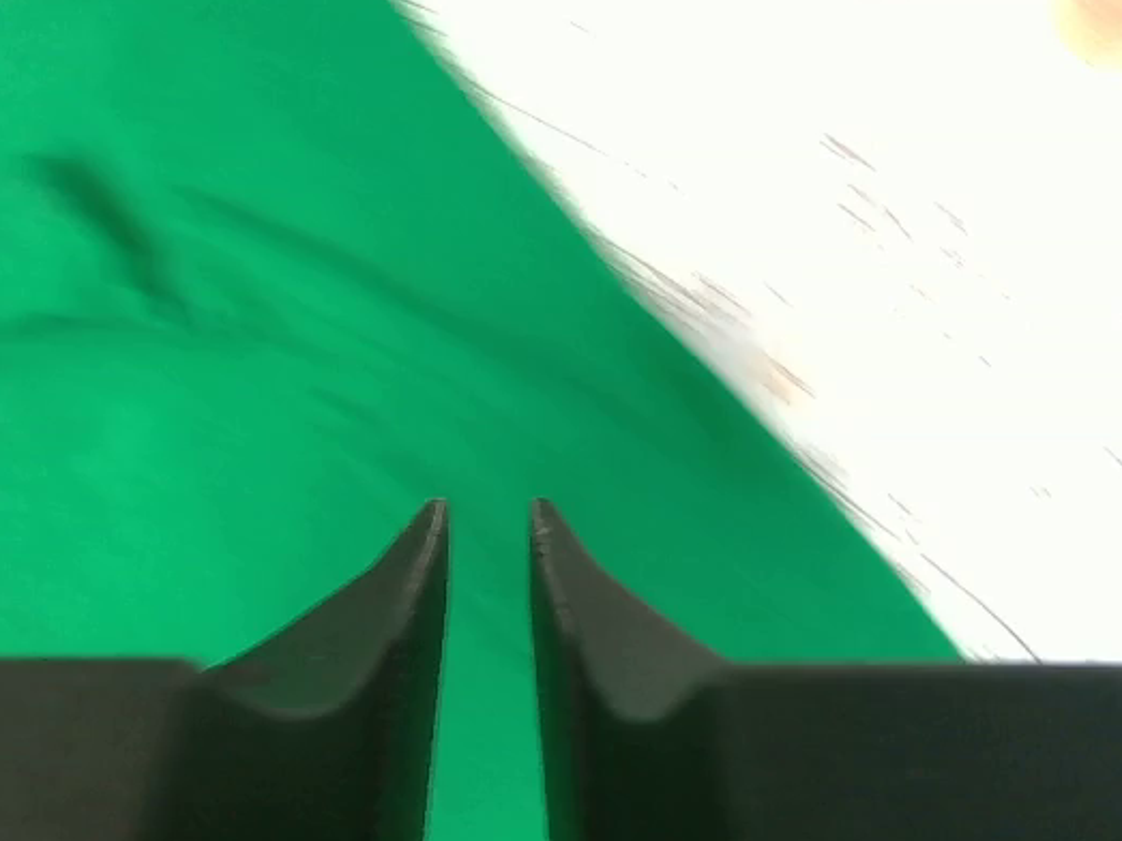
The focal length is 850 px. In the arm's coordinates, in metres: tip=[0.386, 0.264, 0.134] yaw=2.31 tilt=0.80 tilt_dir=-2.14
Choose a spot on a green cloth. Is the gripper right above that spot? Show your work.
Green cloth: at (189, 286)
Where the gripper would land: (589, 432)
Error right in the picture ≈ -0.139 m
Error up in the picture ≈ 0.045 m
Picture right, in the arm's axes = (cos(yaw), sin(yaw)) = (cos(2.31), sin(2.31)) = (-0.674, 0.739)
Picture up, in the arm's axes = (-sin(yaw), cos(yaw)) = (-0.739, -0.674)
Move = error right * picture right + error up * picture up = -0.139 * (-0.674, 0.739) + 0.045 * (-0.739, -0.674) = (0.060, -0.133) m
Target = tip + move = (0.386, 0.264) + (0.060, -0.133) = (0.446, 0.131) m
Length of the move = sqrt(0.060^2 + (-0.133)^2) = 0.146 m
Lined up (within 0.02 m)? 0.146 >= 0.02, so no
